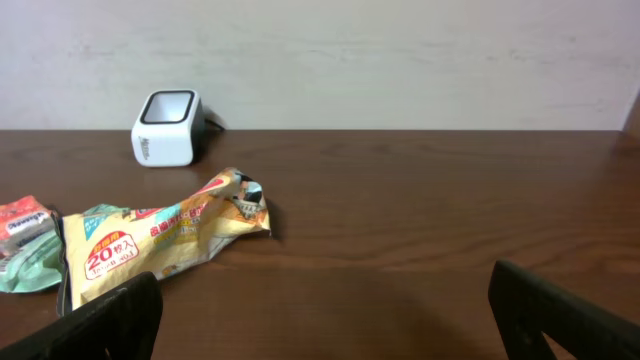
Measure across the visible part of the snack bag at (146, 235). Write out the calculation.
Real size ≈ 18.2 cm
Edge pixels: (68, 263), (262, 195)
Size in pixels = √((262 - 68)² + (263 - 195)²) = 206 px
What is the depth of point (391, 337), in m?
0.255
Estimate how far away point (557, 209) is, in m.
0.391
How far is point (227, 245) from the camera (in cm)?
34.7
